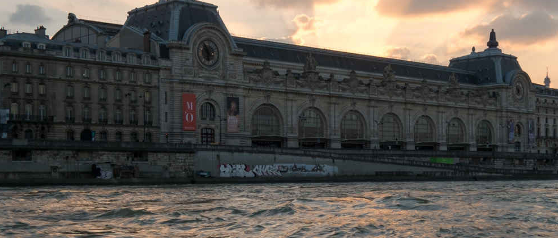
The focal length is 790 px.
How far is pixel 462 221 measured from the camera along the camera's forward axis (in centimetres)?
3002

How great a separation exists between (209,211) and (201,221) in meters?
5.98

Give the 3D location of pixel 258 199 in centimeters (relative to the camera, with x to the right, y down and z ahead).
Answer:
(-119, 472, 4692)

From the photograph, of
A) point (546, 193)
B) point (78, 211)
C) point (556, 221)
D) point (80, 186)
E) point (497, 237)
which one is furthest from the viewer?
point (80, 186)

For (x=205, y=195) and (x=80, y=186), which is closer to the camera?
(x=205, y=195)

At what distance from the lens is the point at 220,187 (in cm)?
6934

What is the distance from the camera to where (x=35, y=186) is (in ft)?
224

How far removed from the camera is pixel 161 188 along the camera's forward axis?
66.9 metres

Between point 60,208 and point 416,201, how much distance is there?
18.8m

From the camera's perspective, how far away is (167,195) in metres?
52.5

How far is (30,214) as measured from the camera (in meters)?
34.3

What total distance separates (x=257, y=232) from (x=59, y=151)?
52458mm

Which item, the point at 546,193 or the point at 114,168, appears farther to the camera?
the point at 114,168

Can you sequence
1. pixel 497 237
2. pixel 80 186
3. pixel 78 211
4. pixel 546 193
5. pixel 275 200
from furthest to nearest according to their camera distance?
pixel 80 186 > pixel 546 193 > pixel 275 200 > pixel 78 211 > pixel 497 237

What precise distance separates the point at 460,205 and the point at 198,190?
25844 millimetres

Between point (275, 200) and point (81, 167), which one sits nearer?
point (275, 200)

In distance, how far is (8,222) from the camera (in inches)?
1187

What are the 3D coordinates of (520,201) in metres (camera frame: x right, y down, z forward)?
(13.96, 4.76, 45.30)

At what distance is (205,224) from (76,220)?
5243 mm

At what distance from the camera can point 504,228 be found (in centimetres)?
2720

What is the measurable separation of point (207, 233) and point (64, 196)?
26.0 metres

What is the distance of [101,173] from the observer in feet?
252

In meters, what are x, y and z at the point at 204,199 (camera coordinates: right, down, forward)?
(-4.45, 4.77, 47.95)
